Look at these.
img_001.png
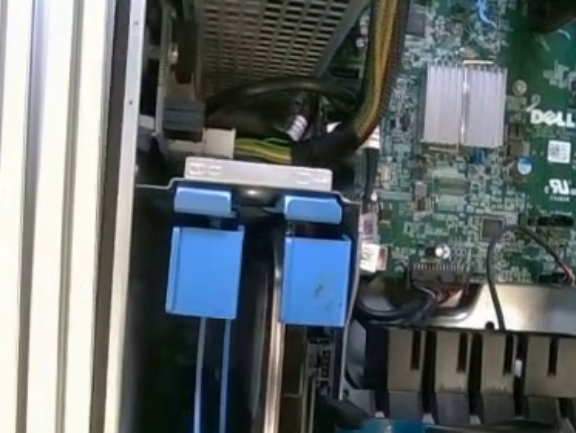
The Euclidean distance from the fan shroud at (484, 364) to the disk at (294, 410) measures 10.6 cm.
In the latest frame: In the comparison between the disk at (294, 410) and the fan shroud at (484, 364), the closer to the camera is the disk.
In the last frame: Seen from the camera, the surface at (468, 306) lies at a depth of 35.0 cm.
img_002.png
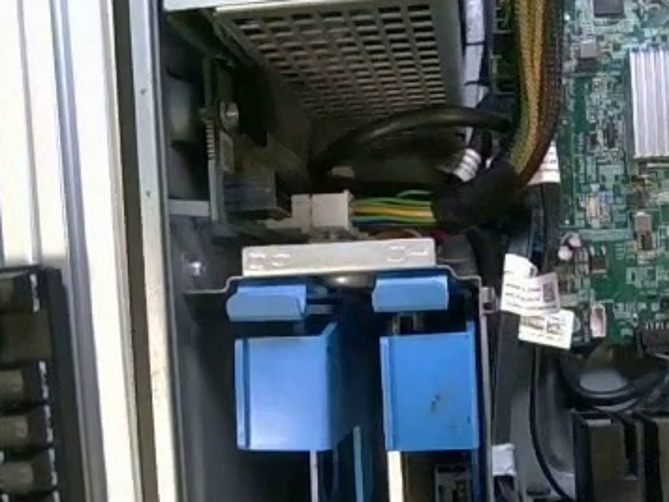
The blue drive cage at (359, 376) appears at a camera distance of 19.8 cm.
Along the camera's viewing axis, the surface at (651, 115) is 28.4 cm out.
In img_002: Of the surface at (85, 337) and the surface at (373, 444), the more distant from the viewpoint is the surface at (85, 337).
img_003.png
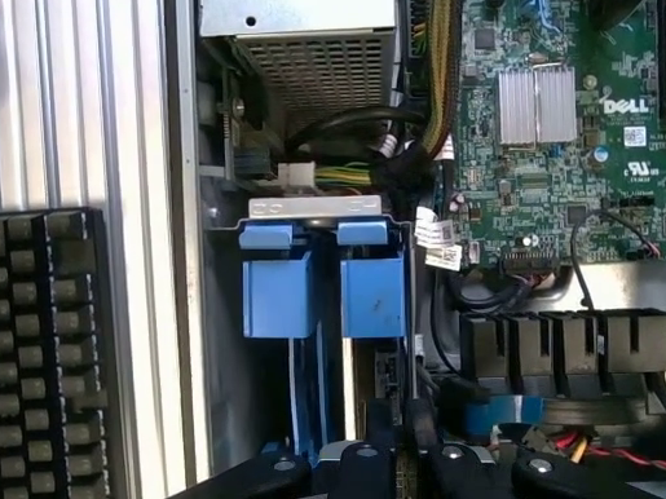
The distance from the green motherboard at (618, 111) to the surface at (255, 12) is 23.5 cm.
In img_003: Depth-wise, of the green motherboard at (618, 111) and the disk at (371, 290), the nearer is the disk.
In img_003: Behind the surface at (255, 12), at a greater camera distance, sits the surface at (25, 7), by 18.6 cm.
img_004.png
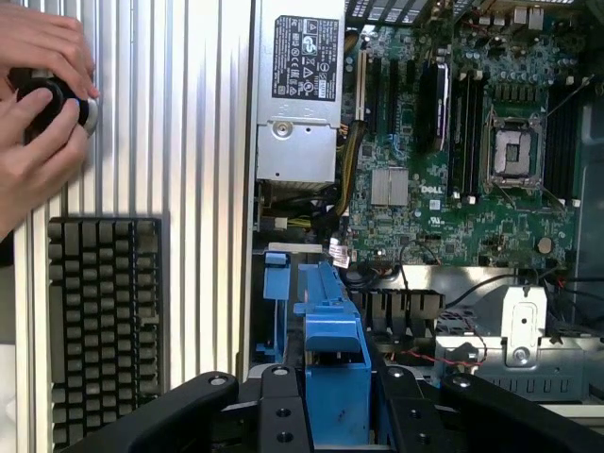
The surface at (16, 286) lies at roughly 45.0 cm from the camera.
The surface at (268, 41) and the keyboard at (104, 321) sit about 35.2 cm from each other.
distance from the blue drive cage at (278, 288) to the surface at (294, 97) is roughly 15.5 cm
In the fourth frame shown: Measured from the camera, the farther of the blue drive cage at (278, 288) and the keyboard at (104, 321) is the keyboard.
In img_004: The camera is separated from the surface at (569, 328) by 40.7 cm.
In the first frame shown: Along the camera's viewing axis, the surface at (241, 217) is 20.1 cm out.
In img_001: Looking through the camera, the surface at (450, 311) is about 35.0 cm away.
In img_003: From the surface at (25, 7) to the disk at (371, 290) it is 33.2 cm.
